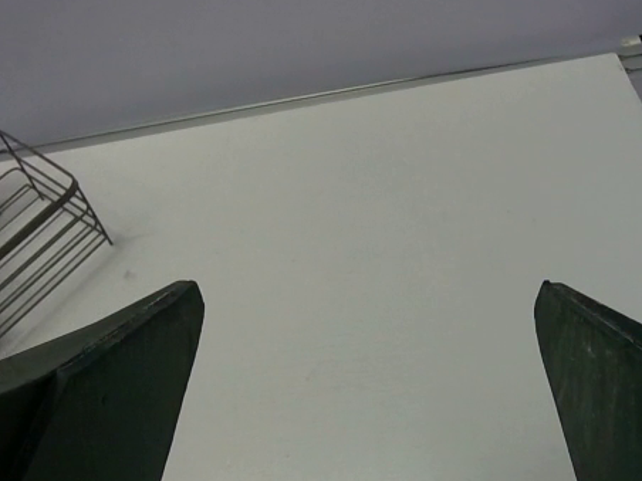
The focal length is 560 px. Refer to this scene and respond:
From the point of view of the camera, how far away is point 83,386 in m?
0.094

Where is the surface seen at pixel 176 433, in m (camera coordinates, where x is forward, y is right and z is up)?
(0.525, -0.130, -0.175)

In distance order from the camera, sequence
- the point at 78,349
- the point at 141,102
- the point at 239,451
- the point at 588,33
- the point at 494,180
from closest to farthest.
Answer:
the point at 78,349
the point at 239,451
the point at 494,180
the point at 588,33
the point at 141,102

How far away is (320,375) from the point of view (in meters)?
0.518

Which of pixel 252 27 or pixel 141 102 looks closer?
pixel 252 27

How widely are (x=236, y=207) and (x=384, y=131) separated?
206 mm

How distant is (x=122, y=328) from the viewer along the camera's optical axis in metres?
0.111

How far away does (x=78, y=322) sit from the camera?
64.1 centimetres

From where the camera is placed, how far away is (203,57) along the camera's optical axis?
765 millimetres

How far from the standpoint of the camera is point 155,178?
2.506ft

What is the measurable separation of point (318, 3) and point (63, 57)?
365mm

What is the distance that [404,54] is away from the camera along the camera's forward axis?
0.741 metres

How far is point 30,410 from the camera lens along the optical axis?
81 millimetres

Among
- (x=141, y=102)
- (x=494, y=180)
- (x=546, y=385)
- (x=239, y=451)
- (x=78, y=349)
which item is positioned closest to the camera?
(x=78, y=349)

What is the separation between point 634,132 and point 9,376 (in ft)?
2.130

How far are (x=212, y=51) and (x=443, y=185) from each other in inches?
14.64

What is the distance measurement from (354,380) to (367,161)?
280 mm

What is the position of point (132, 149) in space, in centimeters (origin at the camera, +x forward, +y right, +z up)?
(81.8, -26.9, 13.1)

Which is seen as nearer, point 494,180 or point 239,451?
point 239,451

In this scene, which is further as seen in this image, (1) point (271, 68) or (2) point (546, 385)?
(1) point (271, 68)

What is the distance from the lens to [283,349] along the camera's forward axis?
1.789 ft

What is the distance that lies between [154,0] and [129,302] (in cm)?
37.3

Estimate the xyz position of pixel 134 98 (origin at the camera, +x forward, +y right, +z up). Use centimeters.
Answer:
(83.3, -27.3, 20.9)
